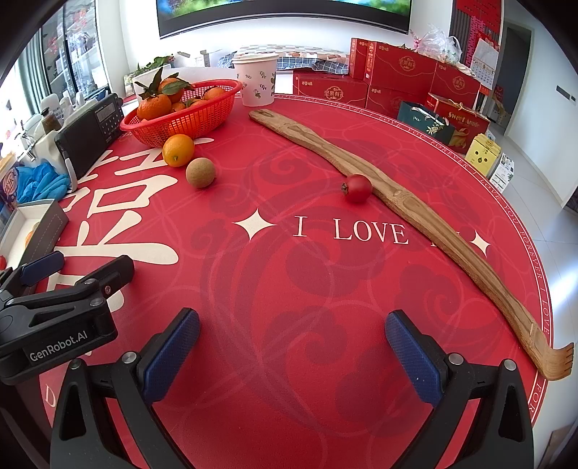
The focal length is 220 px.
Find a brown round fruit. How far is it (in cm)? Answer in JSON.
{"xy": [199, 175], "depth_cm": 15.8}
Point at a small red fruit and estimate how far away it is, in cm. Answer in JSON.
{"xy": [358, 188], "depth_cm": 15.0}
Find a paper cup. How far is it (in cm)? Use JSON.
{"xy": [255, 69], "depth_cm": 23.4}
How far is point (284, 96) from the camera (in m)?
0.324
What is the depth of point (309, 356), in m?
0.101
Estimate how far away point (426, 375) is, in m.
0.061
